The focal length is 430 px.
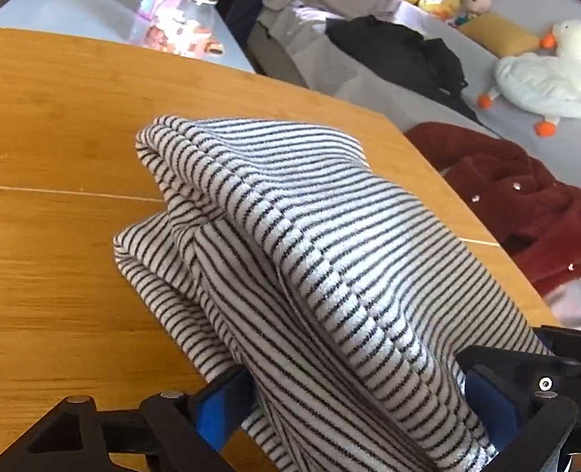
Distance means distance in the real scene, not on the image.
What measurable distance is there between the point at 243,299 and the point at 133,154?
0.543 feet

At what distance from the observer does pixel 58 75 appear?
29.1cm

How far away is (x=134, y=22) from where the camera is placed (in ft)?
2.75

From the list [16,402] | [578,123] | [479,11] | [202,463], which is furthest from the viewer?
[479,11]

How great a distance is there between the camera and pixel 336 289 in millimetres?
127

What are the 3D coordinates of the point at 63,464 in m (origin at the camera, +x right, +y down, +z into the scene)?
(-0.045, 0.041, 0.065)

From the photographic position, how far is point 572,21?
4.634 ft

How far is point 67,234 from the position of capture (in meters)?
0.19

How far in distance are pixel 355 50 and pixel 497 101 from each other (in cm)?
61.5

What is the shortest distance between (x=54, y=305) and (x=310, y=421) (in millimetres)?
112

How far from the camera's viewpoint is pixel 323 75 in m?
1.58

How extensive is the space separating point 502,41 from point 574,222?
136.2 cm

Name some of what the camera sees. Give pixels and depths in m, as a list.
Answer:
- white plush goose (551, 74): 1.353 m
- honey-coloured bamboo tabletop (12, 132): 0.221 m
- grey sofa (574, 143): 1.270 m
- dark red fleece jacket (527, 200): 0.763 m

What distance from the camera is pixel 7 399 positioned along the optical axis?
0.383 feet

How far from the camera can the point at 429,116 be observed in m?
1.16

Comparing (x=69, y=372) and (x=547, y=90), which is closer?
(x=69, y=372)

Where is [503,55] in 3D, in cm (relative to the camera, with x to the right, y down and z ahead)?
(91.0, -83.7, 162.2)

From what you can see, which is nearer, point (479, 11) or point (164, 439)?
point (164, 439)
